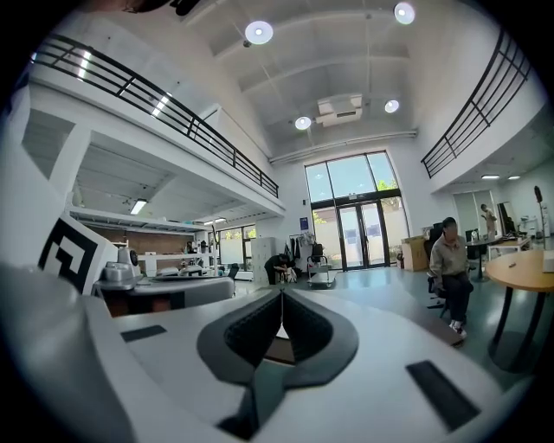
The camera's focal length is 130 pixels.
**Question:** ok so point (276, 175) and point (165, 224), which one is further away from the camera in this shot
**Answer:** Point (276, 175), I'd say.

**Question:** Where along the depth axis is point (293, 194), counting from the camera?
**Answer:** I'd estimate 5.47 m.

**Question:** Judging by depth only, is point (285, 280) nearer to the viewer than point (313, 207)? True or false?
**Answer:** true

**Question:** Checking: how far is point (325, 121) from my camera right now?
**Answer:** Maybe 4.02 m.

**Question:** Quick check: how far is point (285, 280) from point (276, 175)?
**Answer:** 4.52 m or so.

